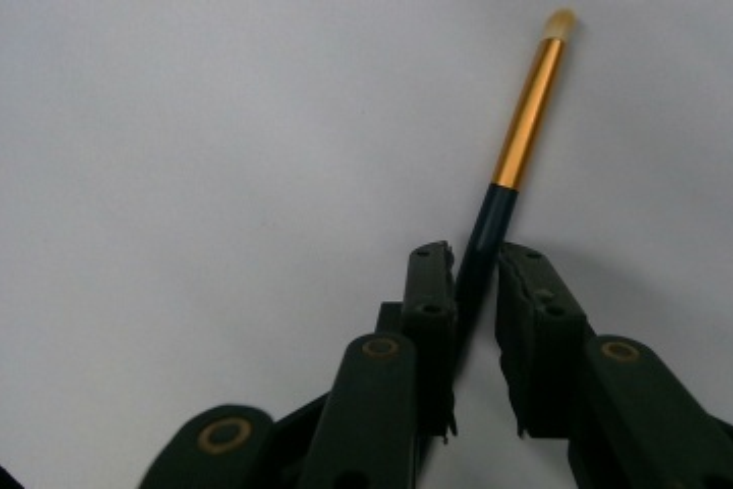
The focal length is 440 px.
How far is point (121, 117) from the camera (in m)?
0.12
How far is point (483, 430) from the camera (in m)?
0.12
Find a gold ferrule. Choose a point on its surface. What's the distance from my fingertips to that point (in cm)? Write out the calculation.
Where the fingertips would meet: at (463, 278), depth ≈ 11.2 cm
Gold ferrule: at (524, 127), depth ≈ 10.5 cm
Forward = object depth − fingertip depth = 10.5 − 11.2 = -0.7 cm
Right of the fingertips ≈ 1.4 cm
Down from the fingertips ≈ -3.6 cm
Distance = √(forward² + right² + down²) = √((-0.7)² + 1.4² + (-3.6)²) = 3.9 cm
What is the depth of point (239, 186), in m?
0.12
